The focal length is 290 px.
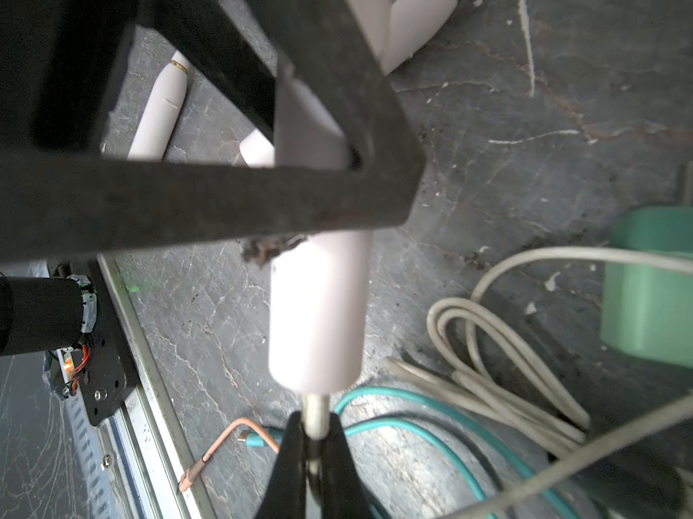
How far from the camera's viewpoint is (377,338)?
0.16m

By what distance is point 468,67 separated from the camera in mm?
151

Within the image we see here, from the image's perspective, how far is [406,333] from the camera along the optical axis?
15.1 cm

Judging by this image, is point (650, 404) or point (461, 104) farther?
point (461, 104)

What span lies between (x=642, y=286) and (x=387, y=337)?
9.4 centimetres

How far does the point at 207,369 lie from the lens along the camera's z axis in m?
0.20

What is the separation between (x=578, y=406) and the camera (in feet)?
0.41

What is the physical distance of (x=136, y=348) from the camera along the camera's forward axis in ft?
0.77

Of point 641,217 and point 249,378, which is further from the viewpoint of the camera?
point 249,378

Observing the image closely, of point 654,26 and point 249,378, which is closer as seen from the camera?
point 654,26

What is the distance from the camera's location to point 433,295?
0.15m

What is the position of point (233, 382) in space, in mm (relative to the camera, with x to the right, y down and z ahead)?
(-78, 79, 191)

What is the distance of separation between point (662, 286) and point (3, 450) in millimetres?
606

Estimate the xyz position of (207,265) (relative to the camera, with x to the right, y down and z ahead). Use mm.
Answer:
(-106, 4, 211)

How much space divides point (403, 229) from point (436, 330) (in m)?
0.05

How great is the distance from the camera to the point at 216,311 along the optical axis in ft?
0.67

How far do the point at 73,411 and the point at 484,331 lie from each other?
1.221ft

